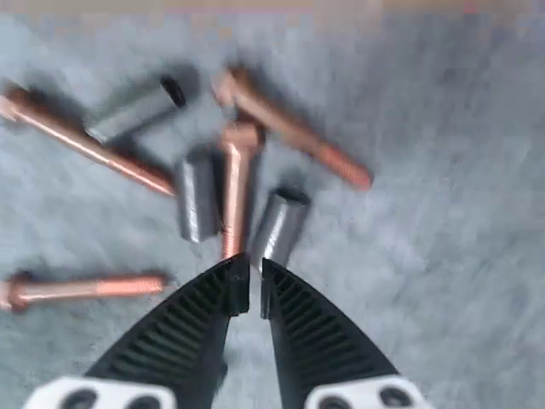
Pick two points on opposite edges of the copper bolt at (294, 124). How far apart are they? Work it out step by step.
Physical span ≈ 6.9 cm
Edge pixels: (220, 79), (366, 169)
Span in pixels = √((366 - 220)² + (169 - 79)²) = 172 px
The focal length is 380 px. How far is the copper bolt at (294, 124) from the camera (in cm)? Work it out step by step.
Depth = focal length · physical span / span in pixels = 380 · 6.9 / 172 = 15.2 cm
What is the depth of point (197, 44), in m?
0.150
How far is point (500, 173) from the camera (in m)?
0.162
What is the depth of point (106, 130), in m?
0.144
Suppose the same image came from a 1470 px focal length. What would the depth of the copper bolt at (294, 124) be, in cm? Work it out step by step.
Depth = focal length · physical span / span in pixels = 1470 · 6.9 / 172 = 59.0 cm
